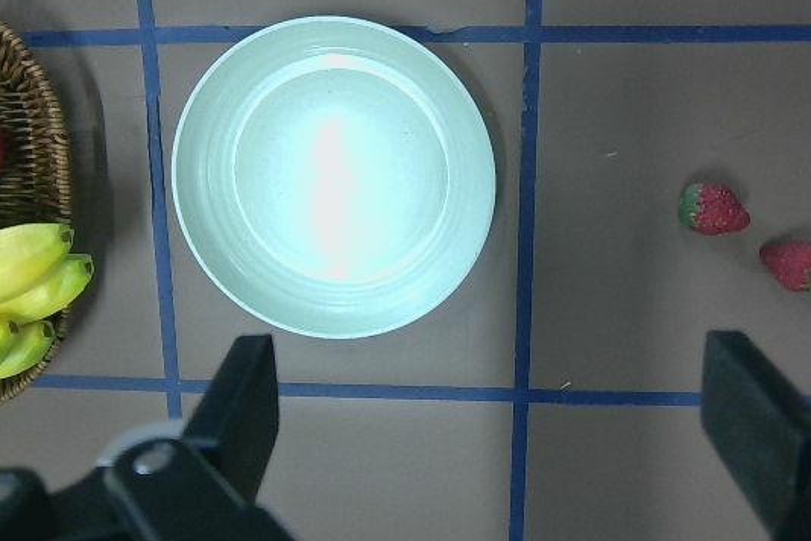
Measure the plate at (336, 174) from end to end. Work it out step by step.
Real size: about 19.4 cm
Opposite edges: (172, 177), (494, 177)
Size in the image = 494 - 172 = 322 px
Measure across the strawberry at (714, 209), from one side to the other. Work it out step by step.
Real size: about 2.9 cm
Opposite edges: (714, 184), (714, 234)
Size in the image = 234 - 184 = 50 px
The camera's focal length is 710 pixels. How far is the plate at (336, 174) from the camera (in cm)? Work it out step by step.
Distance = focal length * real size / size in the image = 710 * 19.4 / 322 = 42.8 cm
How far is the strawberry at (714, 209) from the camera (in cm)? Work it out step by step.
Distance = focal length * real size / size in the image = 710 * 2.9 / 50 = 41.2 cm
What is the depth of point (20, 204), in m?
0.46
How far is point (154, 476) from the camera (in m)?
0.10
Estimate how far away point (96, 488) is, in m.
0.10
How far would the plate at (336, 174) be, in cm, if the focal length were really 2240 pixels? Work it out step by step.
Distance = focal length * real size / size in the image = 2240 * 19.4 / 322 = 135.0 cm
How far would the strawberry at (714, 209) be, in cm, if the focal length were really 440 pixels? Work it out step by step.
Distance = focal length * real size / size in the image = 440 * 2.9 / 50 = 25.5 cm
